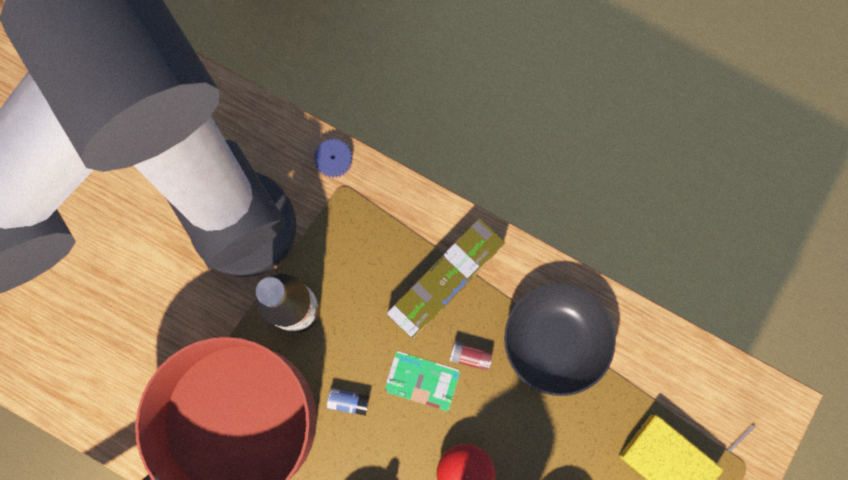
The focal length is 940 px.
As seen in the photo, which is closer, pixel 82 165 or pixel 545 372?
pixel 82 165

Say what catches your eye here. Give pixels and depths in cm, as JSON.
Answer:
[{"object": "card", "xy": [422, 381], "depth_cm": 120.9}]

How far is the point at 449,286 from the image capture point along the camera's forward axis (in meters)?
1.19

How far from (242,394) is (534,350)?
14.87 inches

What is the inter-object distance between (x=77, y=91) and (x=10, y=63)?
76.9 cm

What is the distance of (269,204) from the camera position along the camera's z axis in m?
1.08

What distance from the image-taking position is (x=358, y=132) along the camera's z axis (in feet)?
6.64

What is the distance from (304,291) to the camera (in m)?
1.08

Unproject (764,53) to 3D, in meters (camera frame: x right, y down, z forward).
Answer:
(0.744, -0.407, 2.058)

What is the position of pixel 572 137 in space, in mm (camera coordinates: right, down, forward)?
(319, -220, 2026)

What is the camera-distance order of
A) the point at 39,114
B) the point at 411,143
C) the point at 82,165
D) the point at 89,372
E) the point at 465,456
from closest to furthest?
the point at 39,114, the point at 82,165, the point at 465,456, the point at 89,372, the point at 411,143

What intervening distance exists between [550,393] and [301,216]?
0.40 metres

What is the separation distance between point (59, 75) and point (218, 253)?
461 mm

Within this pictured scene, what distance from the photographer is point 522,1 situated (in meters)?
2.07

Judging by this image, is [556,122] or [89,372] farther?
[556,122]

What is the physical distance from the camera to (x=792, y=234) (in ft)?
6.55

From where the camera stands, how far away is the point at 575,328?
3.996 feet

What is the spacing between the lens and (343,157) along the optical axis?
1239 mm
